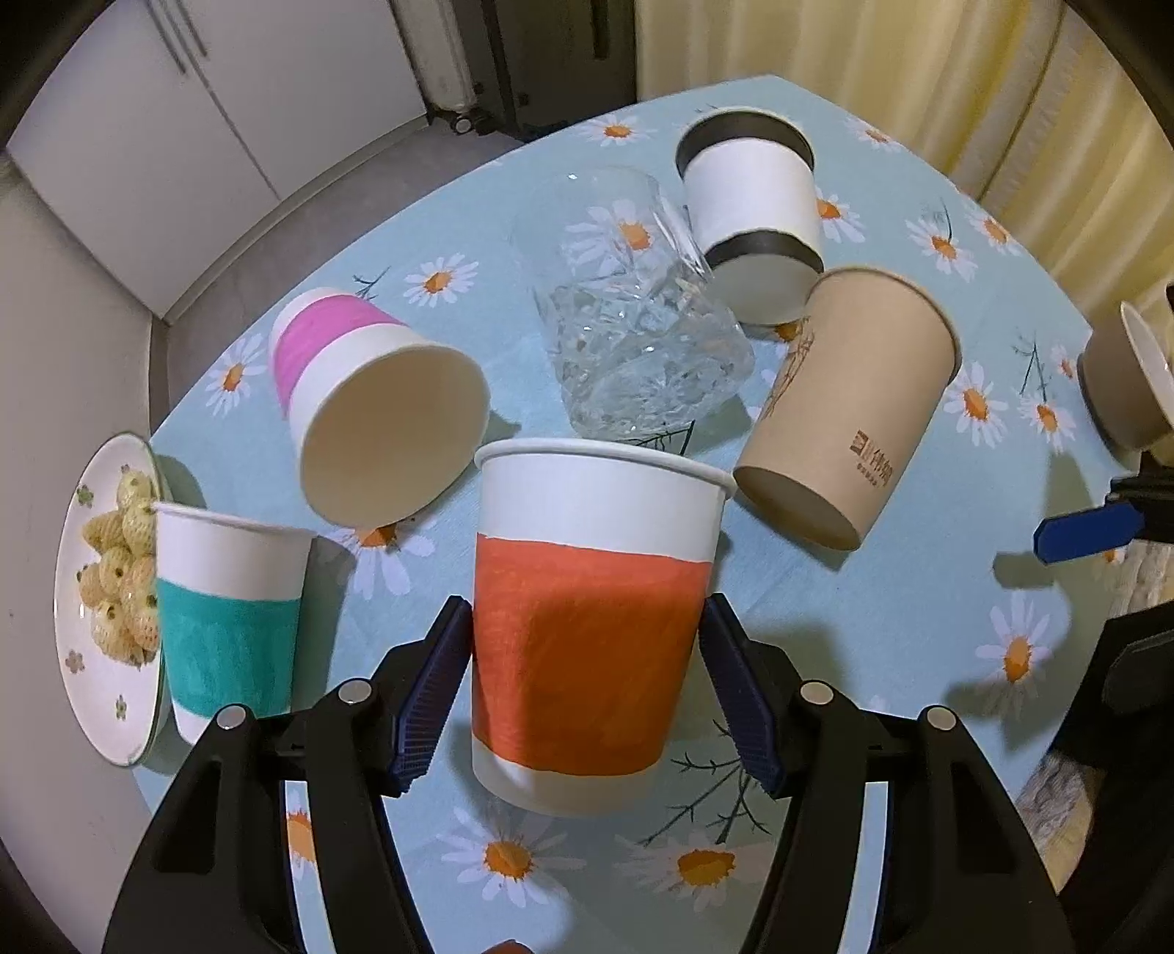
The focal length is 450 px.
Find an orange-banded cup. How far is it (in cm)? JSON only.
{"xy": [596, 538], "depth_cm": 9.5}
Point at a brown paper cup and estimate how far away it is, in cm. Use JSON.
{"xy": [874, 356], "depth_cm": 11.7}
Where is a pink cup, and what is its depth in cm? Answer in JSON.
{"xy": [385, 409], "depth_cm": 12.8}
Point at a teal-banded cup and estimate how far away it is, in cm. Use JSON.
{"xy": [230, 581], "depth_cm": 11.4}
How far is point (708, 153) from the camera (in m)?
0.156
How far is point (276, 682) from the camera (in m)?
0.131
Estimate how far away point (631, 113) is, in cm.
26.0
